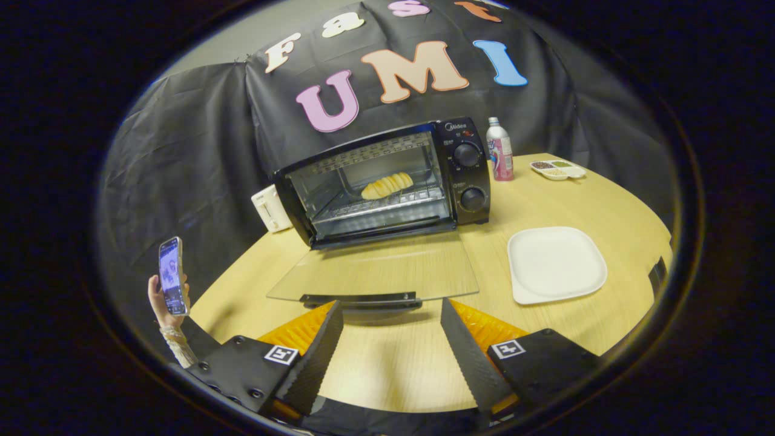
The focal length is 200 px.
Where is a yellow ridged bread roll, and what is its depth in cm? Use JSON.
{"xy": [388, 186], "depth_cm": 36.6}
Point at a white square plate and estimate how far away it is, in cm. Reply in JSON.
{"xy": [555, 263], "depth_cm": 18.8}
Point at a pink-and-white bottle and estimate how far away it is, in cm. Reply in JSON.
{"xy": [499, 149], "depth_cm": 42.5}
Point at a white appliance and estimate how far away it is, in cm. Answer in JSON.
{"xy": [272, 209], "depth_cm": 54.7}
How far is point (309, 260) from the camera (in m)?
0.37
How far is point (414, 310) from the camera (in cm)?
20.8
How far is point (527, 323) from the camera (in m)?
0.15
